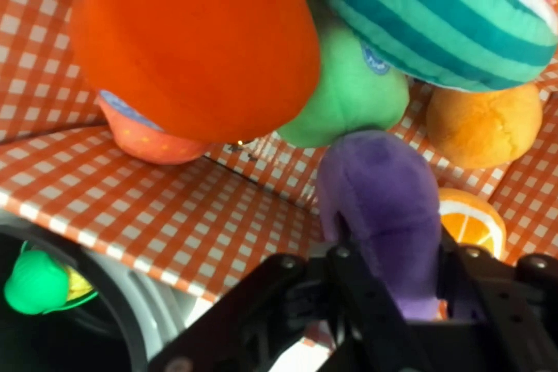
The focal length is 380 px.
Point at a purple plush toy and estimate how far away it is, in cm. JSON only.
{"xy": [382, 186], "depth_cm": 14.0}
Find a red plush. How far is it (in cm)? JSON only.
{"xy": [198, 66], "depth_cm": 10.2}
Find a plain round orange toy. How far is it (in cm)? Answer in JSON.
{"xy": [485, 127], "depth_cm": 18.7}
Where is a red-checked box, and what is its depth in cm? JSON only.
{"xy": [229, 222], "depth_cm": 18.0}
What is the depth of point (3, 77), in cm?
13.5
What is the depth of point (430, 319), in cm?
13.6
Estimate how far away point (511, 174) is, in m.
0.231
